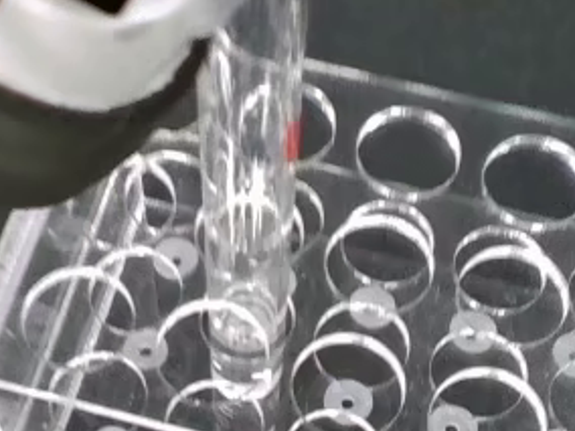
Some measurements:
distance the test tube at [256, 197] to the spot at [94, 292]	2 in
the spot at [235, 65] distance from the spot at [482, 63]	6 in
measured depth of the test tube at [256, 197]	8 in
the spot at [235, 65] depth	7 in
